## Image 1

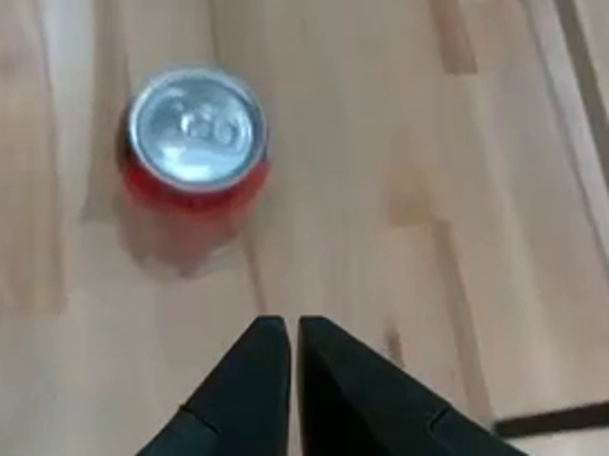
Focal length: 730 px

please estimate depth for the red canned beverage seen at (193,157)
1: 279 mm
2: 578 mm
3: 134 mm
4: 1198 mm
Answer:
1
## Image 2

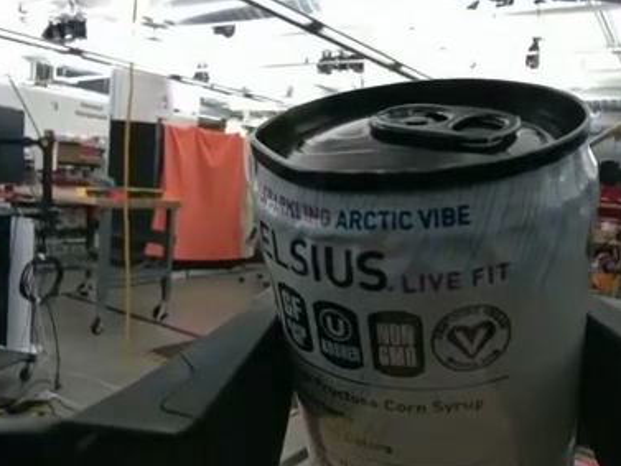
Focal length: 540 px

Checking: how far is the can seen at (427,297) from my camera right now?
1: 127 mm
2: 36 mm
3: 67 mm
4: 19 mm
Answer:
3
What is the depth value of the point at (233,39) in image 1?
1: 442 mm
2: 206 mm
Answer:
1
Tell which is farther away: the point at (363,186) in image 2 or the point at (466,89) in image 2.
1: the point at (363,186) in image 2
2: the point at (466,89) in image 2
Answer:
2
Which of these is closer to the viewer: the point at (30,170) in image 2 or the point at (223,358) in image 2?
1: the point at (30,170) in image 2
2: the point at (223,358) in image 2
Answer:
2
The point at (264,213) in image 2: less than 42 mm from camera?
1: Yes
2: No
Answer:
2
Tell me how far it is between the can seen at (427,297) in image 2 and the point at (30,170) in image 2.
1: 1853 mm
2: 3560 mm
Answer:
2
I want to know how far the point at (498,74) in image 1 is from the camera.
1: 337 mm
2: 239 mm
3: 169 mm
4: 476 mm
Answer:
4
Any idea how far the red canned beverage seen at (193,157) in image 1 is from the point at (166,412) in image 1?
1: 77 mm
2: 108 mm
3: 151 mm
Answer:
3
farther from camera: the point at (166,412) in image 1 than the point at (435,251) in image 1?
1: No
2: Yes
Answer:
1
